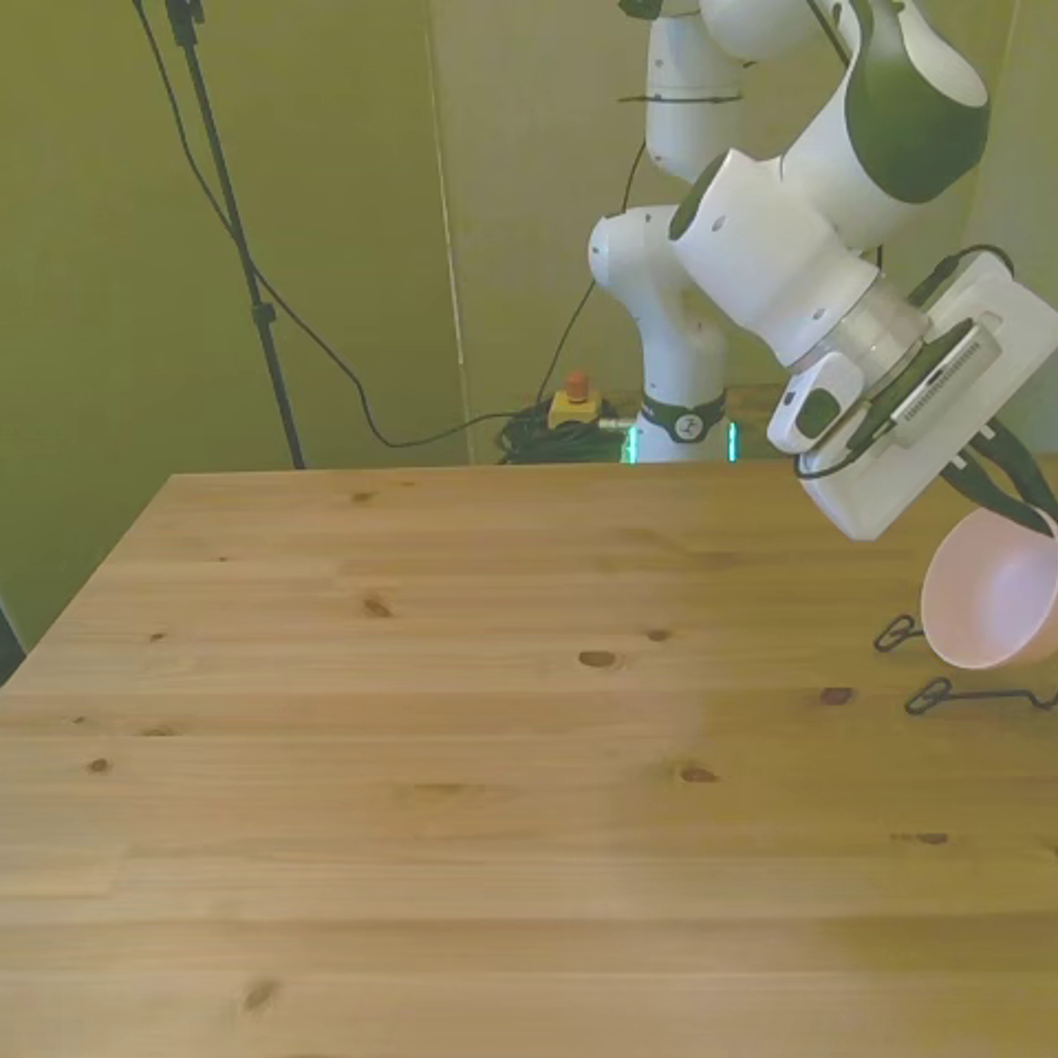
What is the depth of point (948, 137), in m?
0.528
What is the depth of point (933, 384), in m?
0.585
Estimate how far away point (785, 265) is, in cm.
55.2
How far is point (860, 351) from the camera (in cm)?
55.8
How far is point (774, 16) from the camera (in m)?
0.671
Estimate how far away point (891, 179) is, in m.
0.551
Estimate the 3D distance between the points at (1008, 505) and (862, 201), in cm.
22.8
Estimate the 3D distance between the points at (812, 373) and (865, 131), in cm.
15.0
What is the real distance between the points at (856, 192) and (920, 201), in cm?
4.3
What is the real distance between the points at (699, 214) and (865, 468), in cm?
20.2
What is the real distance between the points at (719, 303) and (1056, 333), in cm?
22.1
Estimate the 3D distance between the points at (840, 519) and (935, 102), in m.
0.261
